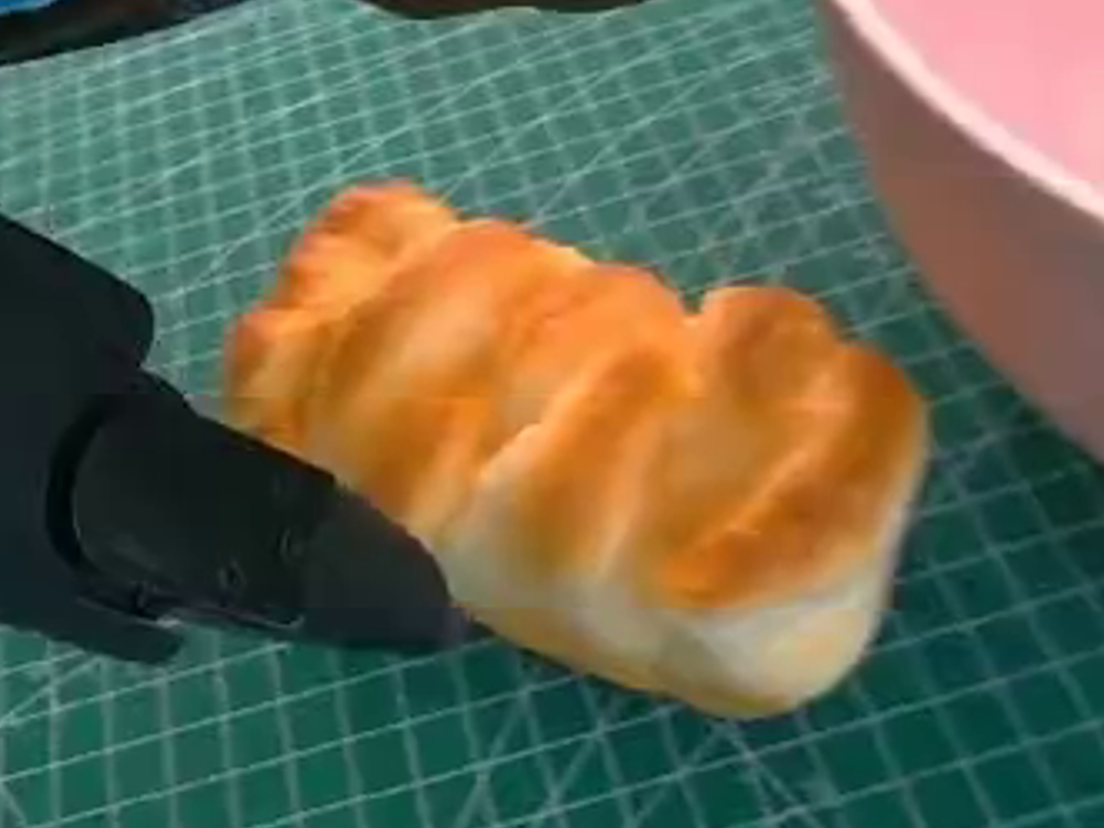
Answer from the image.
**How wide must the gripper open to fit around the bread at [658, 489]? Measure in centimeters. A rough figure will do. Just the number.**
6

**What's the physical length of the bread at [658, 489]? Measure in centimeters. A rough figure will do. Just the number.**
10

